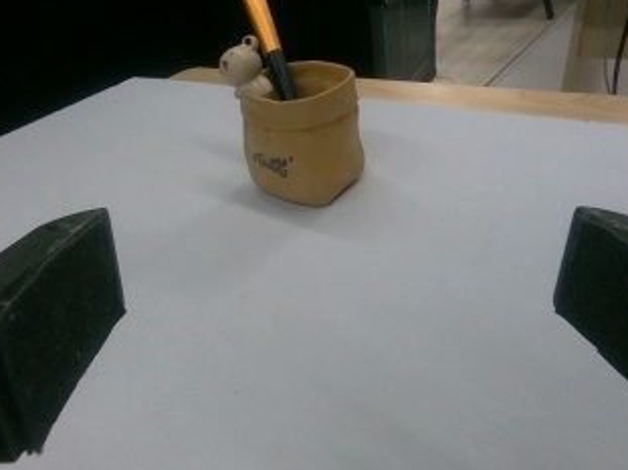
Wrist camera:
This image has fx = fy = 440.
Pixel <138, 138> is further than pixel <491, 378> by how much?
[A] 288 millimeters
[B] 138 millimeters
Answer: A
For this image, determine the depth of the pot at <303, 144>.
[A] 273 millimeters
[B] 512 millimeters
Answer: A
Say the depth of pixel <106, 146>.
[A] 961 millimeters
[B] 1997 millimeters
[C] 222 millimeters
[D] 462 millimeters
Answer: D
Between pixel <509, 15> and the pot at <303, 144>, how far is it?
[A] 1595 millimeters
[B] 7663 millimeters
[C] 3496 millimeters
Answer: C
